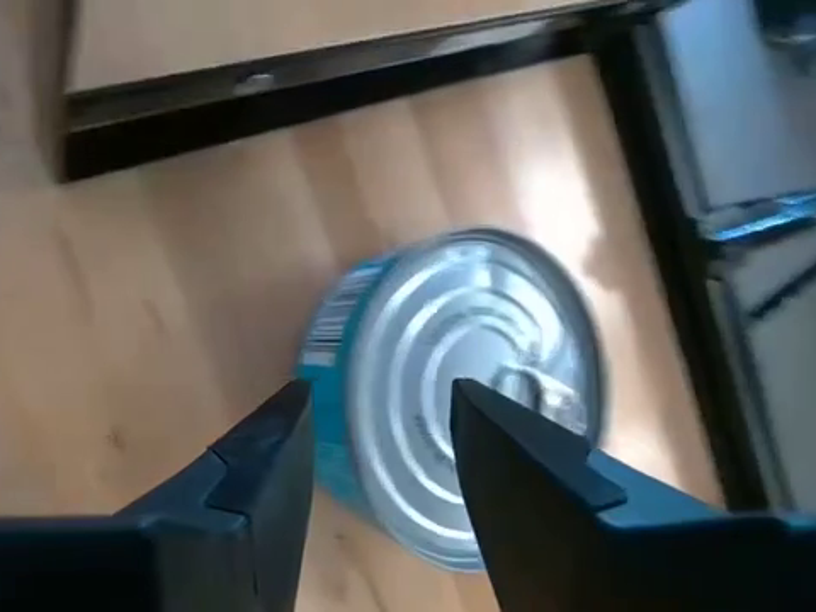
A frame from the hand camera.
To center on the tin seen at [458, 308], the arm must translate right.
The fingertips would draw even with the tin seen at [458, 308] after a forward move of 3.3 cm.
